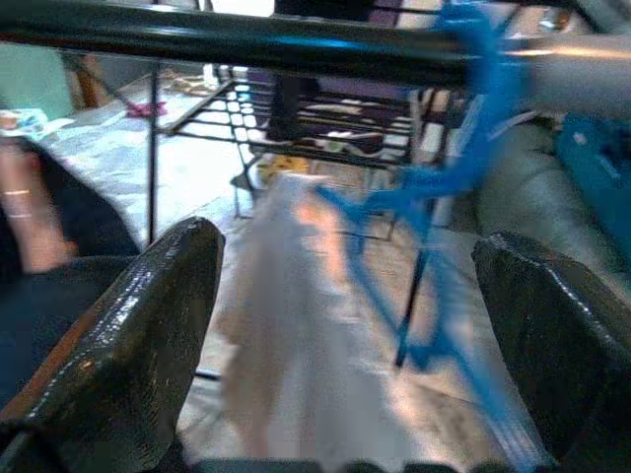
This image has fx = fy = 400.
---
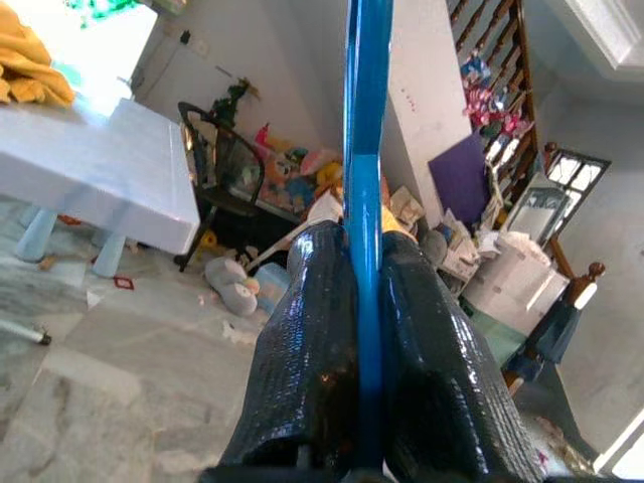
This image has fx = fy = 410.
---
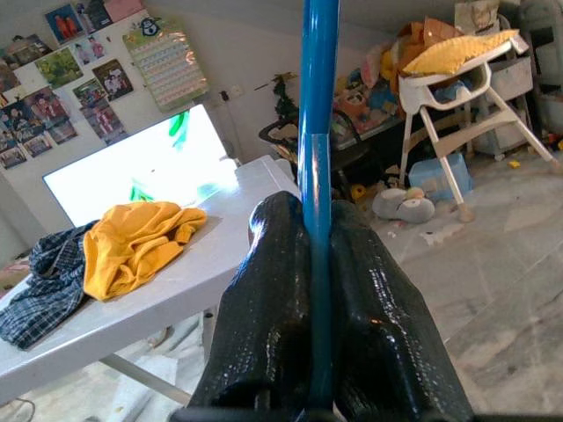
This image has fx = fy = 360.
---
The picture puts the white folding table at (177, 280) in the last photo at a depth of 51 centimeters.
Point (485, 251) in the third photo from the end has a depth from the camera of 10 centimeters.
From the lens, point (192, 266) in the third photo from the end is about 8 centimeters away.
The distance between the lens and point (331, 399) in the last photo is 7 centimeters.
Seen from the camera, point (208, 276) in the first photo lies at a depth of 9 centimeters.
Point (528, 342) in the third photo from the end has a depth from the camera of 8 centimeters.
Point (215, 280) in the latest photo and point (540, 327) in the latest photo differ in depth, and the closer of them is point (215, 280) in the latest photo.
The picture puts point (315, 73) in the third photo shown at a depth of 9 centimeters.
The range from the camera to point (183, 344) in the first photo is 8 centimeters.
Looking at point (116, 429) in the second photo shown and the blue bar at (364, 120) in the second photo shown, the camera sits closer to the blue bar at (364, 120) in the second photo shown.
